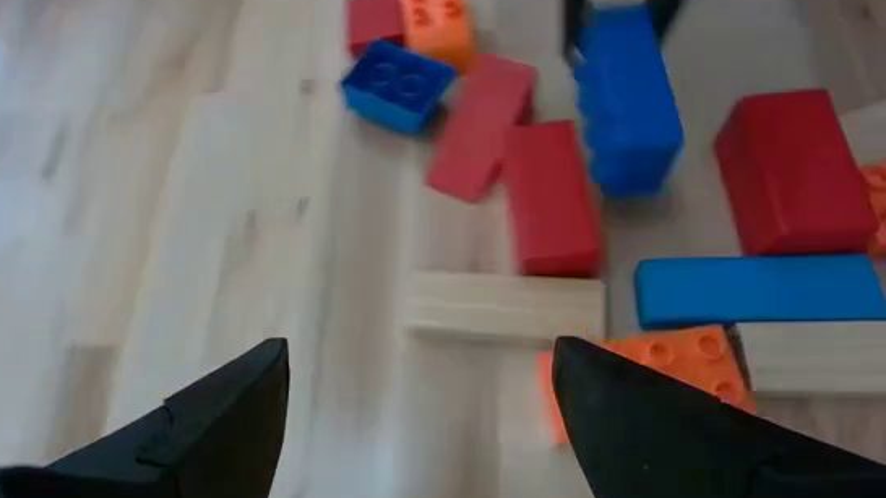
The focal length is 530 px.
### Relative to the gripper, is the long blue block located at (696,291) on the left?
no

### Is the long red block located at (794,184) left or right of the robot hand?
right

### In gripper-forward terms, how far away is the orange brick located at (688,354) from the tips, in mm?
62 millimetres

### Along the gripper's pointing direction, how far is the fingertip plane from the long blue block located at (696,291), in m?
0.082 metres

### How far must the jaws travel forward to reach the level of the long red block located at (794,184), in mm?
88 millimetres

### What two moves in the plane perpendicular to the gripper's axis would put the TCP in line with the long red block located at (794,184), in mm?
right by 140 millimetres / up by 22 millimetres

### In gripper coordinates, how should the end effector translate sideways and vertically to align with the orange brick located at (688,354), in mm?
right by 98 millimetres / down by 32 millimetres

